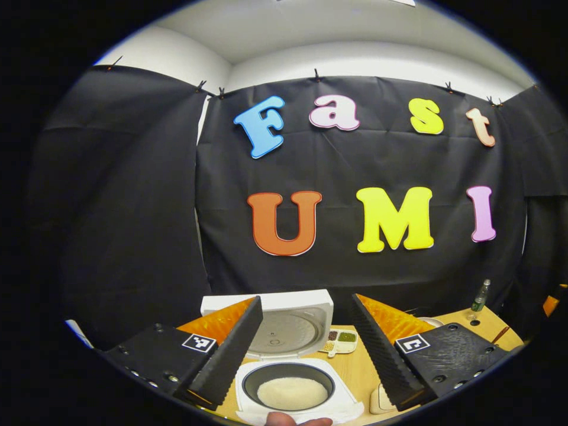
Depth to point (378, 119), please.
Somewhere near 641mm.
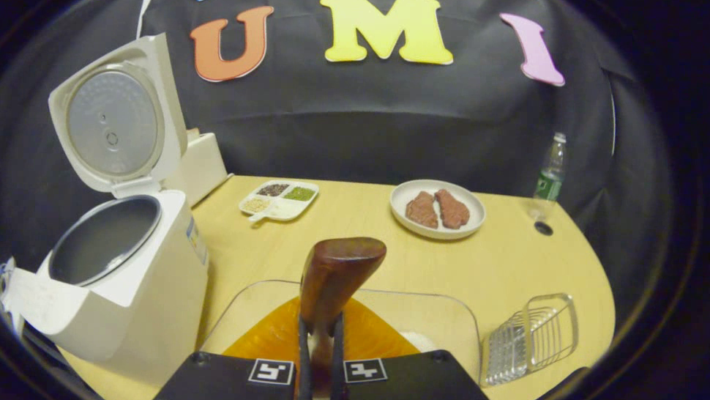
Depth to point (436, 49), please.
Somewhere near 507mm.
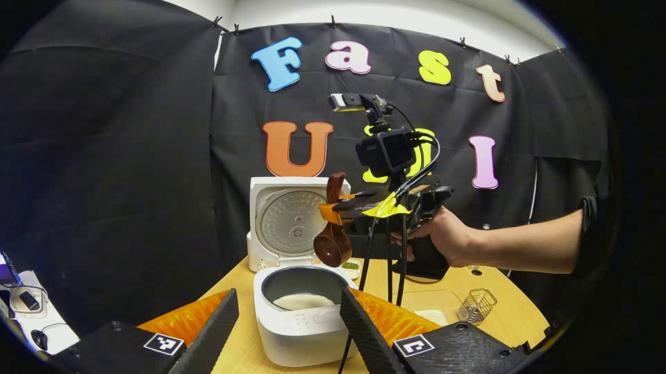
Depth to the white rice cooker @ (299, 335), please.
Somewhere near 257mm.
